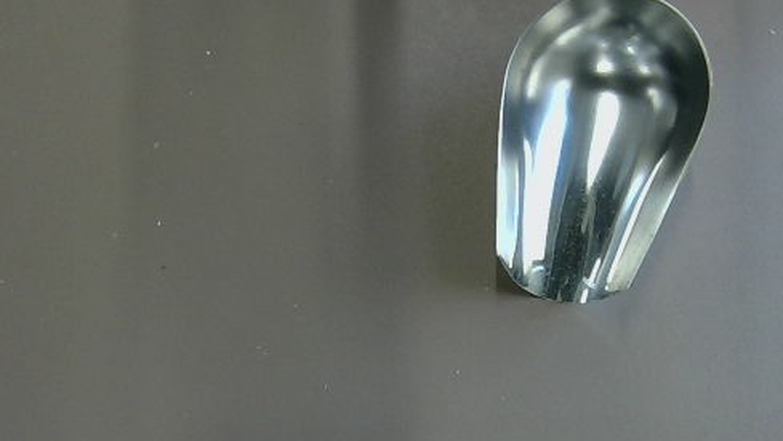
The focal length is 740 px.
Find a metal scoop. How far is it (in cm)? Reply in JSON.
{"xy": [601, 207], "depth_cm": 36.0}
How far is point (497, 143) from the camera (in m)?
0.387
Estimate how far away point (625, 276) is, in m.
0.360
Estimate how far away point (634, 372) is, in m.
0.372
